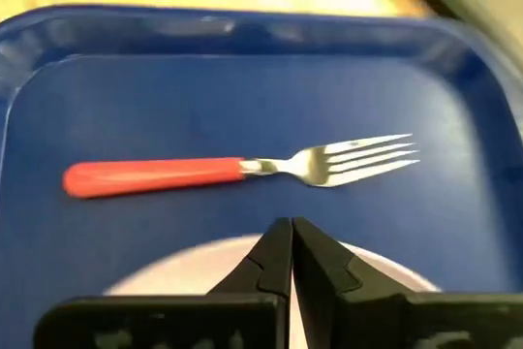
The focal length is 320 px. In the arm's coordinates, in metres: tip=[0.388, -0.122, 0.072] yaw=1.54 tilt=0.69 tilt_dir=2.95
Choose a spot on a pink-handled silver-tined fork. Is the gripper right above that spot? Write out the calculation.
Pink-handled silver-tined fork: at (237, 170)
Where the gripper would land: (263, 249)
Gap right in the picture ≈ -0.017 m
Gap up in the picture ≈ 0.044 m
Picture right, in the arm's axes = (cos(yaw), sin(yaw)) = (cos(1.54), sin(1.54)) = (0.031, 1.000)
Picture up, in the arm's axes = (-sin(yaw), cos(yaw)) = (-1.000, 0.031)
Move = gap right · picture right + gap up · picture up = -0.017 · (0.031, 1.000) + 0.044 · (-1.000, 0.031) = (-0.045, -0.016) m
New position = tip + move = (0.388, -0.122) + (-0.045, -0.016) = (0.343, -0.138) m
Length of the move = √((-0.045)² + (-0.016)²) = 0.048 m
Lined up (within 0.02 m)? 0.048 ≥ 0.02, so no
